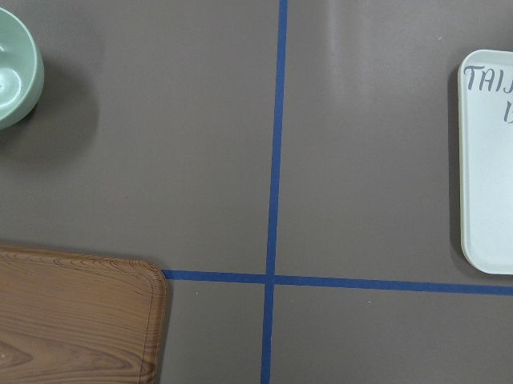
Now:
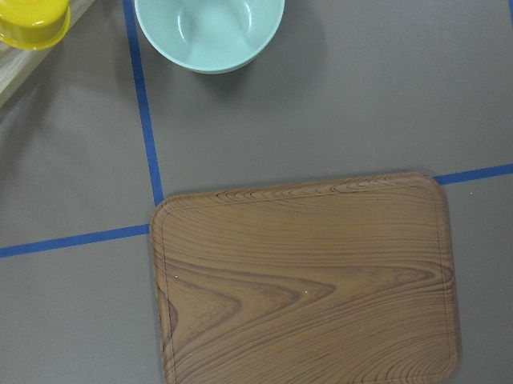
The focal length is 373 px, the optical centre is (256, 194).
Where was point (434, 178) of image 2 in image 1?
[161, 272]
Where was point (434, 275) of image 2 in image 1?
[131, 366]
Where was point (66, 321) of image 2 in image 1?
out of view
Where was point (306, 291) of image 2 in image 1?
[3, 355]
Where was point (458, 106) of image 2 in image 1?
[204, 208]
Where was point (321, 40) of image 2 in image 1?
[94, 122]
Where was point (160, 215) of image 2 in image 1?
out of view
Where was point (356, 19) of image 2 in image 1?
[131, 111]
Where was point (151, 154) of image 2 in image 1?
out of view
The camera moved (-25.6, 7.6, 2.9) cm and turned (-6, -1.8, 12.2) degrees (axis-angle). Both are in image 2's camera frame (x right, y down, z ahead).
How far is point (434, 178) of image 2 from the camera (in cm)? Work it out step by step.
In image 1: (161, 272)
Lens distortion: small
Corrected for the turn = (161, 272) rotated by (6, 1.8, -12.2) degrees = (189, 248)
Shift in x = 189 - 434 = -245 px
Pixels from centre = 189 - 256 = -67 px
Depth = (focal length * move right - pixels from centre * move ahead) / shift = (373 * (-25.6) - (-67) * 2.9) / (-245) = (-9548.8 - (-194.3)) / (-245) = -9354.5 / (-245) = 38.2 cm
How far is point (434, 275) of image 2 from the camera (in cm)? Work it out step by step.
In image 1: (131, 366)
Lens distortion: small
Corrected for the turn = (131, 366) rotated by (6, 1.8, -12.2) degrees = (182, 339)
Shift in x = 182 - 434 = -252 px
Pixels from centre = 182 - 256 = -74 px
Depth = (focal length * move right - pixels from centre * move ahead) / shift = (373 * (-25.6) - (-74) * 2.9) / (-252) = (-9548.8 - (-214.6)) / (-252) = -9334.2 / (-252) = 37.0 cm
